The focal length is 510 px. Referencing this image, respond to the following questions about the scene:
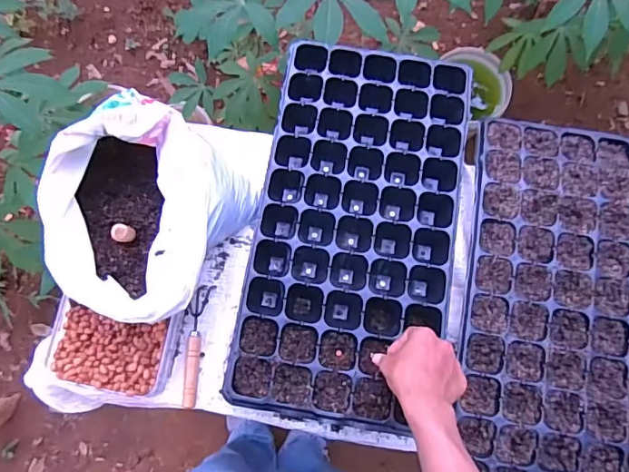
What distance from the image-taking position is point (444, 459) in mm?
476

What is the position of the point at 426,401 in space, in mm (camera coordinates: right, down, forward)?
(113, 169, 530)

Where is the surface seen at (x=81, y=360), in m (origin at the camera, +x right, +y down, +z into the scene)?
(-0.304, 0.162, 0.652)

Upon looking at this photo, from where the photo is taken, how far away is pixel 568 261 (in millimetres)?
704

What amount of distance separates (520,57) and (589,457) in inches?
36.69

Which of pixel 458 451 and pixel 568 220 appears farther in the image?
pixel 568 220

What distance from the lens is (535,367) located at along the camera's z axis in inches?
26.42

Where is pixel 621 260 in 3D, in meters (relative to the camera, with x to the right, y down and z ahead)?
(0.408, 0.033, 0.706)

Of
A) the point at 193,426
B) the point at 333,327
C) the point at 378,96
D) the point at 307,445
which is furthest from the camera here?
the point at 193,426

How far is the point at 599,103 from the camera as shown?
148.9 cm

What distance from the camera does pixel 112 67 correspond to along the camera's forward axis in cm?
150.8

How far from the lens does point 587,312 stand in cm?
68.9

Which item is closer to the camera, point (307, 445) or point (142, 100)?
point (142, 100)

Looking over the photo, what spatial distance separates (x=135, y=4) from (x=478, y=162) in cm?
125.2

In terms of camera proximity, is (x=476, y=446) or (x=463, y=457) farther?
(x=476, y=446)

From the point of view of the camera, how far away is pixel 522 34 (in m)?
1.23

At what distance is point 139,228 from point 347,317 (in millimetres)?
302

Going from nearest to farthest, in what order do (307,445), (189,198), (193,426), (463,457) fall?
(463,457) → (189,198) → (307,445) → (193,426)

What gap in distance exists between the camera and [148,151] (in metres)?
0.69

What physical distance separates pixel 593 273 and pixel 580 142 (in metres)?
0.19

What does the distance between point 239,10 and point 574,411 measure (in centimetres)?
81.3

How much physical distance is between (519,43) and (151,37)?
1.02m

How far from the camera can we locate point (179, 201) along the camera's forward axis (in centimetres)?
60.2
